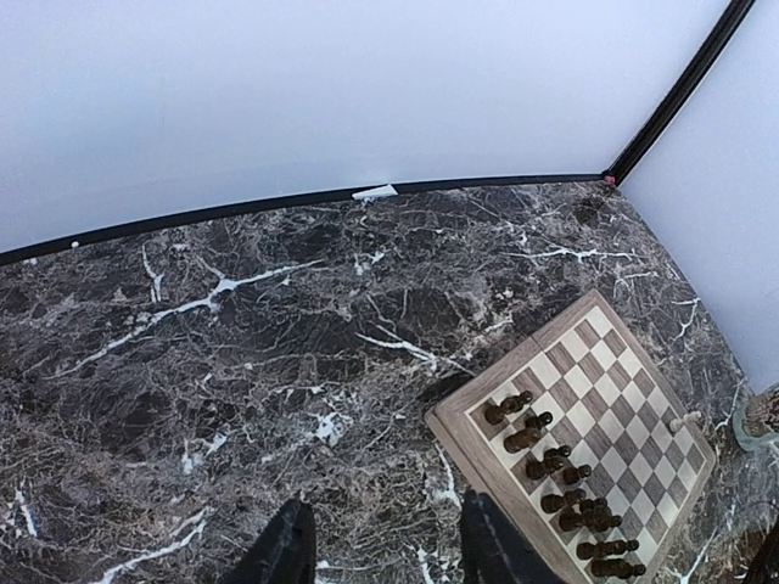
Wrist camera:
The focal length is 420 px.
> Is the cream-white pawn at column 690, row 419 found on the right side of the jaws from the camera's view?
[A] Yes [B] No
A
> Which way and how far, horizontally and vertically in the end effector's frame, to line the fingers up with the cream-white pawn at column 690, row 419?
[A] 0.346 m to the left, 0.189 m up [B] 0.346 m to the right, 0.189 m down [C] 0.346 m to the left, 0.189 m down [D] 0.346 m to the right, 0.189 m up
B
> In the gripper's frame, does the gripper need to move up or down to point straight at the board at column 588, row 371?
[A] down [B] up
A
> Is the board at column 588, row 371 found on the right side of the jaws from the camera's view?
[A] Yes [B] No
A
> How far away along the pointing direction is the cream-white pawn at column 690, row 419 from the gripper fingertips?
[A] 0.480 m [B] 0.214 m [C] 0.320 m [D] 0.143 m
B
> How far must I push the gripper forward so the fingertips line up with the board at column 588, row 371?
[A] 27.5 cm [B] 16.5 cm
A
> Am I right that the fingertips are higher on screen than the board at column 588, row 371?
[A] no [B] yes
A
